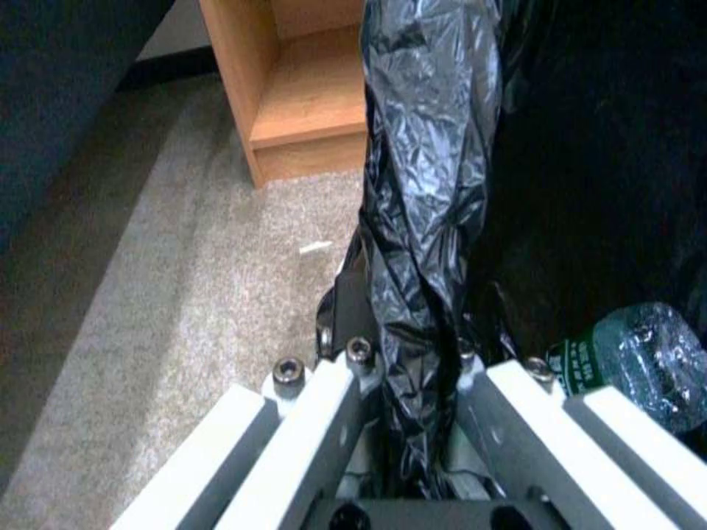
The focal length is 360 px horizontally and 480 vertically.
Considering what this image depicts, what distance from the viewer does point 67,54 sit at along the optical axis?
37.8 centimetres

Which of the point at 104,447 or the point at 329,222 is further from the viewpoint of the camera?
the point at 329,222

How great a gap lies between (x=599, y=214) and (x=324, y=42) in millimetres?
674

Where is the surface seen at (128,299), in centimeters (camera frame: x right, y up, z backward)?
(-33.4, -3.9, -53.3)

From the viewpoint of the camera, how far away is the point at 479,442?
0.300 ft

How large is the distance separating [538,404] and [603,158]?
158 millimetres

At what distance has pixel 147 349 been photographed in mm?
480

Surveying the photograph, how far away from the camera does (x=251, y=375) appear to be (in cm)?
43.6

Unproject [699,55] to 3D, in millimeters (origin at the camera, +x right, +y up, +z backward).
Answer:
(144, 65, -148)

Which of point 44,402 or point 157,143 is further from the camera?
point 157,143

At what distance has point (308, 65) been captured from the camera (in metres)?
0.704

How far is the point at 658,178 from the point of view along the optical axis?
17.8 cm

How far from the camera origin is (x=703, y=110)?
154 mm

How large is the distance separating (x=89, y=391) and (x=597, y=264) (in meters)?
0.553

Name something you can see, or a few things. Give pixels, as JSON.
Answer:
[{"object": "clear plastic bottle", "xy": [641, 361]}, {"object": "black liner", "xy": [428, 184]}]

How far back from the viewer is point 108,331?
19.90 inches

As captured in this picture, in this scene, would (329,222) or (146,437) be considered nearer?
(146,437)

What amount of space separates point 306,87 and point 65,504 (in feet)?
1.849
